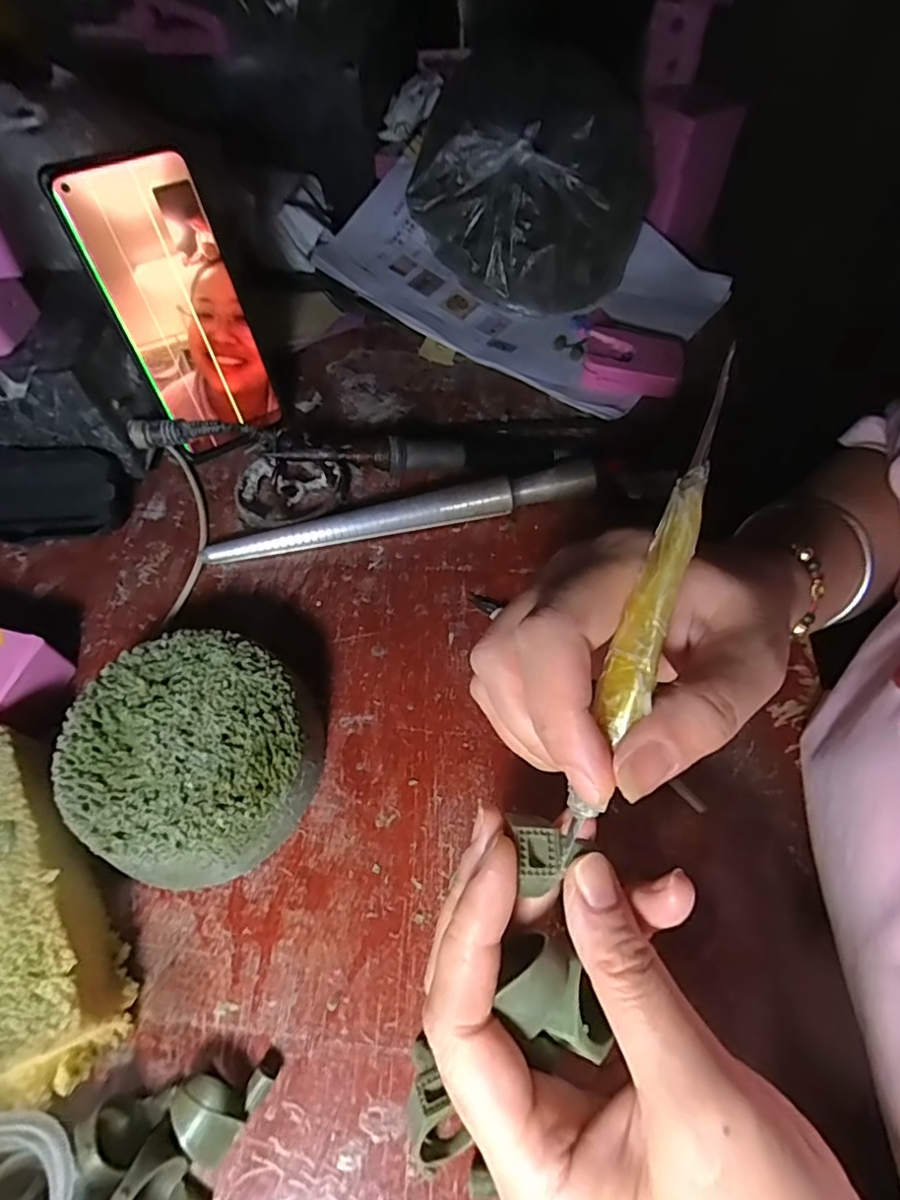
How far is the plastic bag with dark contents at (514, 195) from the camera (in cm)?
47.0
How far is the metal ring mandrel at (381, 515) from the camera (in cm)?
35.1
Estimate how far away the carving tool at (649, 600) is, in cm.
15.7
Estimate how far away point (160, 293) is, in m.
0.338
